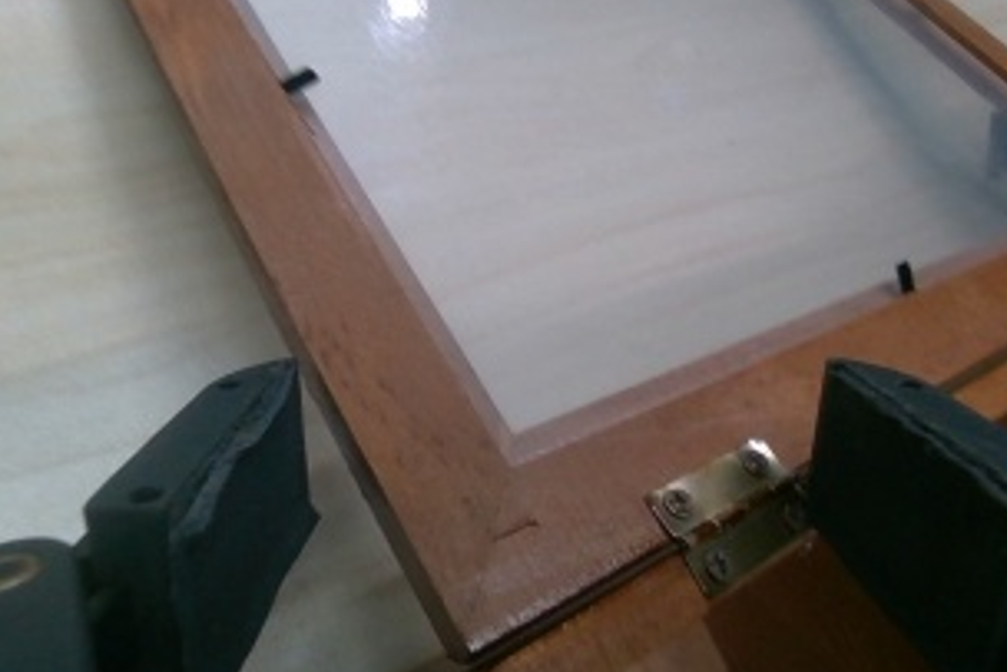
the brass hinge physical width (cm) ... 1.2
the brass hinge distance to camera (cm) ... 8.5
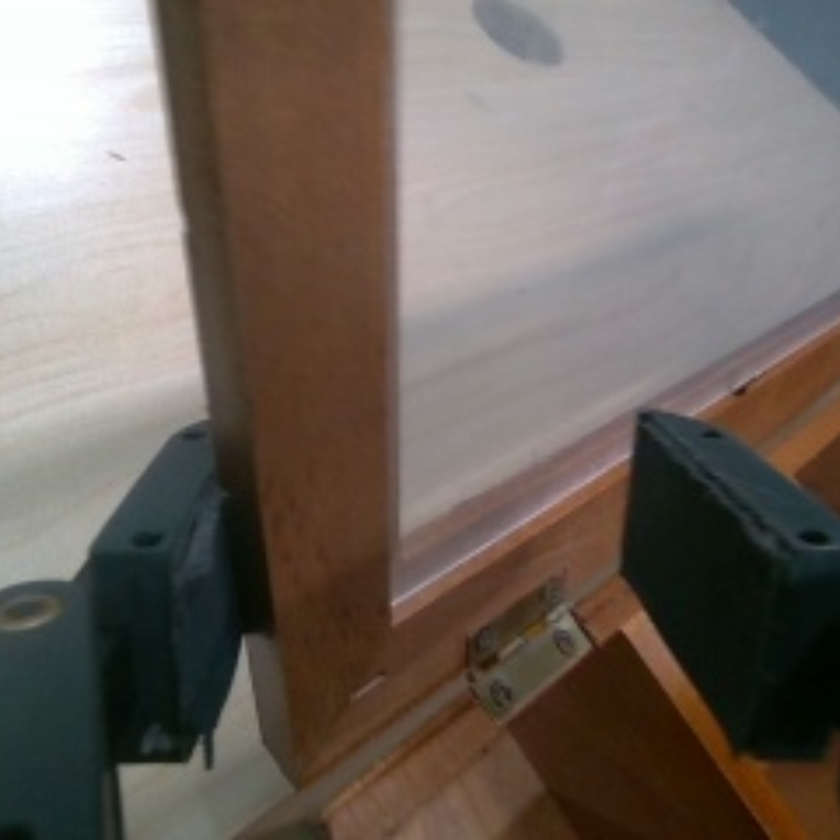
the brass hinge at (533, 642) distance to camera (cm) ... 10.9
